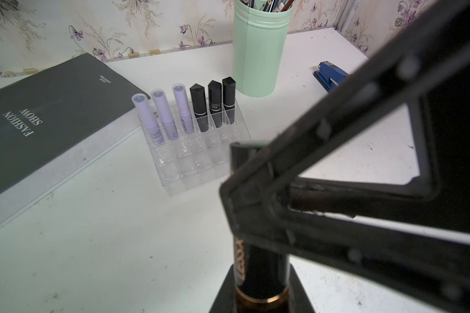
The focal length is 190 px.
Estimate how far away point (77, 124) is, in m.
0.277
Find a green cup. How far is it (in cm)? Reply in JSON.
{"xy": [259, 28], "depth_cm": 31.6}
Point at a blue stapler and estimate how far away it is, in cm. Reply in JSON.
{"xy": [331, 75], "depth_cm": 46.9}
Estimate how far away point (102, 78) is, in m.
0.328
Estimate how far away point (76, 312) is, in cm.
21.0
